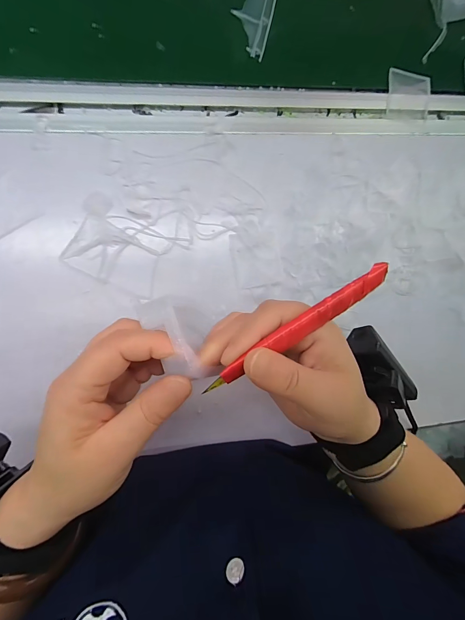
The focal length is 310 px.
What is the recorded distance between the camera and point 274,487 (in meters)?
0.252

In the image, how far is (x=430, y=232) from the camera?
1.038ft

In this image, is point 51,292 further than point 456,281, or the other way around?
point 456,281

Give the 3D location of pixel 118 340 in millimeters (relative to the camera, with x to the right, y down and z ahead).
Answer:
(-57, 15, 156)

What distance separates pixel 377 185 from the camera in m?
0.304

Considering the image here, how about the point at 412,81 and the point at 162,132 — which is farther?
the point at 412,81

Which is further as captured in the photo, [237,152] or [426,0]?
[426,0]

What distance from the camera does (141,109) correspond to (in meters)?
0.279

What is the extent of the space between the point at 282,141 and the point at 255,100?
0.050m

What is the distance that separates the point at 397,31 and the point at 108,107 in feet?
1.021

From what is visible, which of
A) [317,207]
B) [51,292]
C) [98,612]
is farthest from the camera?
[317,207]

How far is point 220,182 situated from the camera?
282 millimetres

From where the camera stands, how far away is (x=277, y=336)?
0.160 metres

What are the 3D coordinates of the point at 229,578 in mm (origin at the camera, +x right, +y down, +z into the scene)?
(-1, 145, 168)

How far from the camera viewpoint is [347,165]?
0.982 ft

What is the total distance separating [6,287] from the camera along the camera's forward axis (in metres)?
0.261

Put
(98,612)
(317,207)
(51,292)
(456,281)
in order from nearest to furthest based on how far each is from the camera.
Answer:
(98,612) → (51,292) → (317,207) → (456,281)

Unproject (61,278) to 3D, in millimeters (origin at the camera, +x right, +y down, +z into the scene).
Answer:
(-147, -27, 267)

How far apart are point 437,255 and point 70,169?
1.166 feet

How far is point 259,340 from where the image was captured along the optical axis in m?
0.162

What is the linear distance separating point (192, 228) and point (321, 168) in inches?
5.32

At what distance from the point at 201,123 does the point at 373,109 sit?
6.87 inches

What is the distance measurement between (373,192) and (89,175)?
0.262 m
